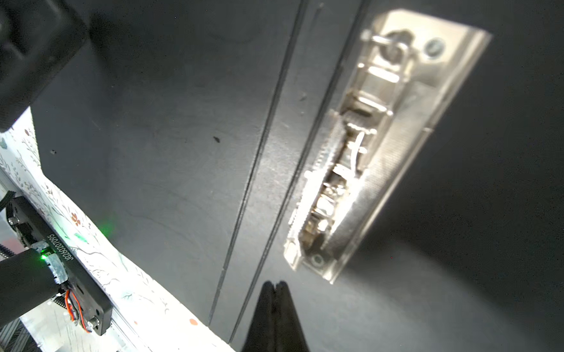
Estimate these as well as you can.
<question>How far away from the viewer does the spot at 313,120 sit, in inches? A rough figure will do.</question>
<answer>Close to 3 inches.</answer>
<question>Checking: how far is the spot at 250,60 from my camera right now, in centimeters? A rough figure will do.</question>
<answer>Roughly 9 centimeters from the viewpoint.</answer>
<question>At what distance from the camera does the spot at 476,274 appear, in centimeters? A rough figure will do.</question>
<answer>It's 8 centimeters away.</answer>
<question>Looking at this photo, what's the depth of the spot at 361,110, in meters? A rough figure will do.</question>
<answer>Looks like 0.08 meters.</answer>
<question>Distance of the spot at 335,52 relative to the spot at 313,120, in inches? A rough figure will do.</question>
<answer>That's roughly 1 inch.</answer>
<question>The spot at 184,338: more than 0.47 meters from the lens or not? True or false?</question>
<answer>false</answer>
